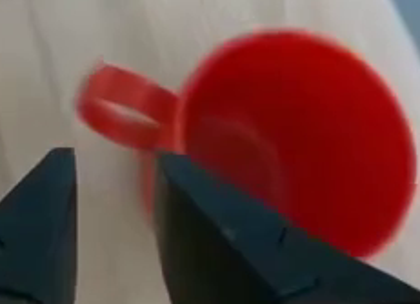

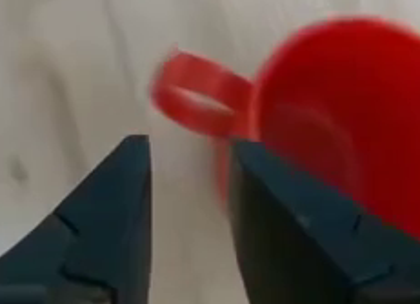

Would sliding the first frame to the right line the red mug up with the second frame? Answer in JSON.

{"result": "yes"}

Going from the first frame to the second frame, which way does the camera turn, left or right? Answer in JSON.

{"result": "left"}

